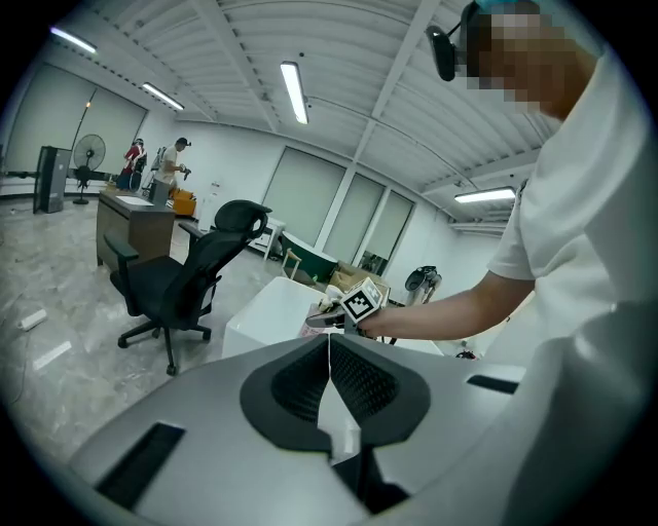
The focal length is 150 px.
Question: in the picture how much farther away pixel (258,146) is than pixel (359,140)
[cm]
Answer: approx. 47 centimeters

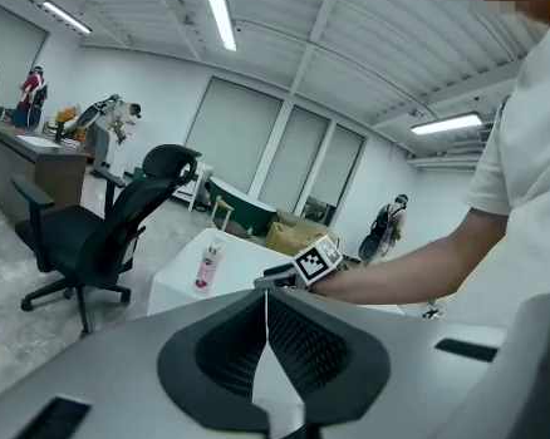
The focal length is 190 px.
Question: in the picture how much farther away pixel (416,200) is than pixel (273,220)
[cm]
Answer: approx. 49 centimeters

